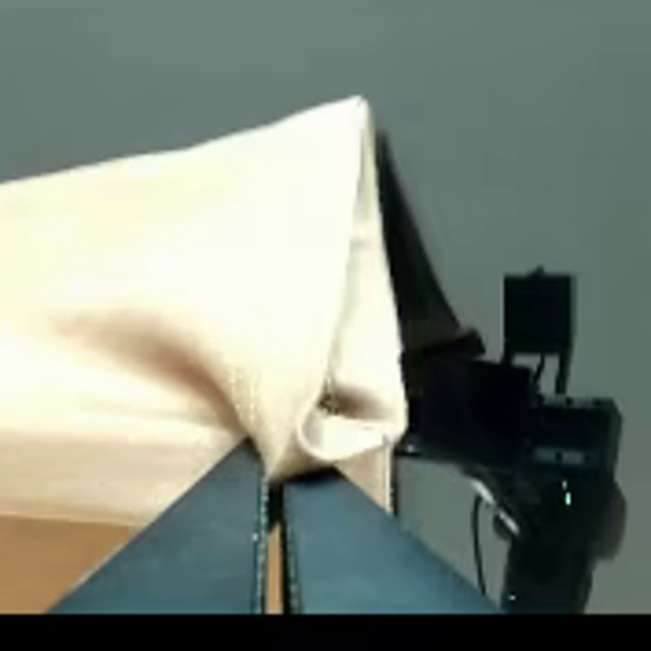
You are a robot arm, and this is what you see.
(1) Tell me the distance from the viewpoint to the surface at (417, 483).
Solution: Roughly 28.9 cm from the viewpoint.
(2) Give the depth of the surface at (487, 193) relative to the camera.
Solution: 28.7 cm.
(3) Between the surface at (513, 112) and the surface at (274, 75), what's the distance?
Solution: Just about 8.3 cm.
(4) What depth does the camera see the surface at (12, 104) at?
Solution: Maybe 31.7 cm.
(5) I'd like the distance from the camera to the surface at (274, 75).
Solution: 30.0 cm from the camera.
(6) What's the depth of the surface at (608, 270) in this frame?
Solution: The depth is 28.0 cm.
